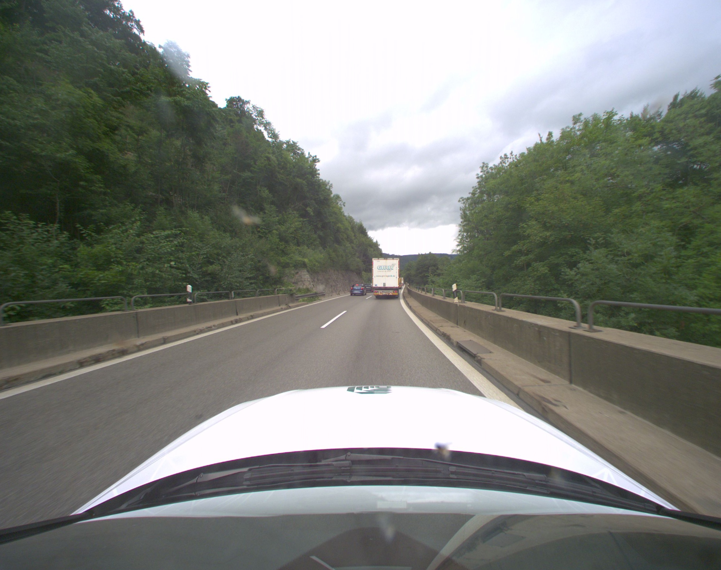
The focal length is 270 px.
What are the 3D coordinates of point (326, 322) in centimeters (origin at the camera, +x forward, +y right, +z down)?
(1091, -158, 158)

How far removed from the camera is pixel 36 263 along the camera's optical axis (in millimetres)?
9389

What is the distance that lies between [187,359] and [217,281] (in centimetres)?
1069

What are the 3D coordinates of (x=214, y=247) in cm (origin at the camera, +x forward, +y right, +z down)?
(1734, -969, -231)

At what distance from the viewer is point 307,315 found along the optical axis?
13573 mm

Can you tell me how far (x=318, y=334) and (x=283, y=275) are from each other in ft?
58.4

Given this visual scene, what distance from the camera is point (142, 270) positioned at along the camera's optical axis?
1224 centimetres

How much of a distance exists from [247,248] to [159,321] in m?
14.7

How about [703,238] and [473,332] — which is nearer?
[473,332]

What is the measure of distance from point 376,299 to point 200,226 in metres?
15.4

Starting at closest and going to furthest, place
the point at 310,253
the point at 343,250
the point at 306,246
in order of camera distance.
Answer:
the point at 310,253
the point at 306,246
the point at 343,250

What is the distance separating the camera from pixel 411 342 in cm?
714

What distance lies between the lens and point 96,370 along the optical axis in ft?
16.5

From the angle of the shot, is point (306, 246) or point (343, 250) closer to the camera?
point (306, 246)

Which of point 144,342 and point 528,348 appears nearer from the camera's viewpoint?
point 528,348

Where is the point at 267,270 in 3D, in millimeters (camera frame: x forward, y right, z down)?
(22771, -8258, -1057)

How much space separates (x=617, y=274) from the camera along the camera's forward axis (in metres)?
10.7

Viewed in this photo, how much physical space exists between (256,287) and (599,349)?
1860cm

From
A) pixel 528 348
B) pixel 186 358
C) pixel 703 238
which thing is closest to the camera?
pixel 528 348

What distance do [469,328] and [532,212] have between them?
10.3m

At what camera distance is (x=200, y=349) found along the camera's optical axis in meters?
6.56

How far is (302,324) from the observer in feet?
34.9

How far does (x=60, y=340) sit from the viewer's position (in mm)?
5348
